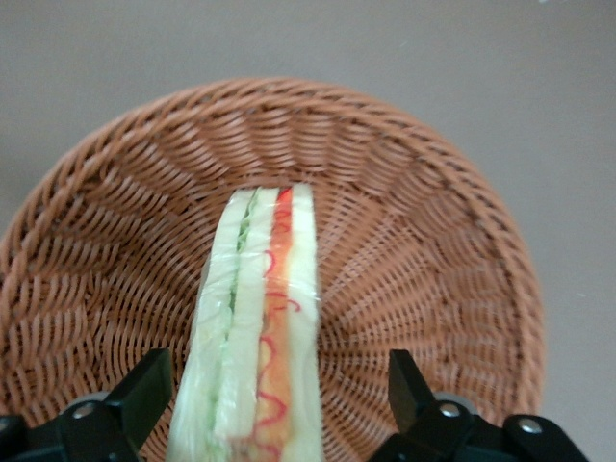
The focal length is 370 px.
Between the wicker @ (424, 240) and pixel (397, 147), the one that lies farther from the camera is the wicker @ (424, 240).
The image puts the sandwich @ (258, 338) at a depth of 14.4 cm.
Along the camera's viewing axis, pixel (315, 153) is 21.4 cm out.
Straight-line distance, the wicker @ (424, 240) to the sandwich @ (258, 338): 13.4 cm.
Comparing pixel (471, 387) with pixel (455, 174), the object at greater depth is pixel (471, 387).
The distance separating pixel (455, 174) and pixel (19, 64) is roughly 26.1 cm.
